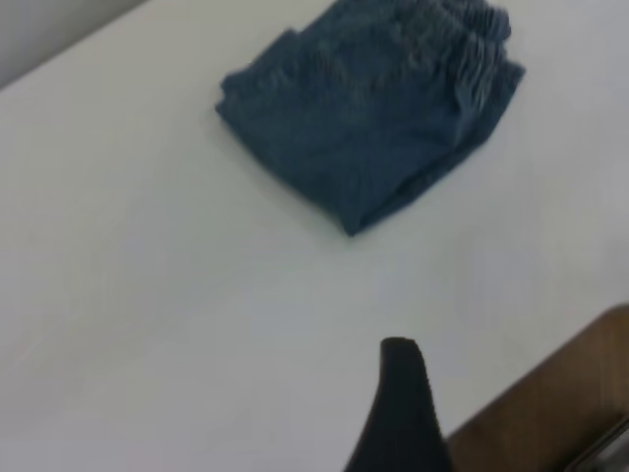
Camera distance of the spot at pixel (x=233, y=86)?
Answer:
62.8 cm.
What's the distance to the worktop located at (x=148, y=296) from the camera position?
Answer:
58.0 cm.
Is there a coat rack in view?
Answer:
No.
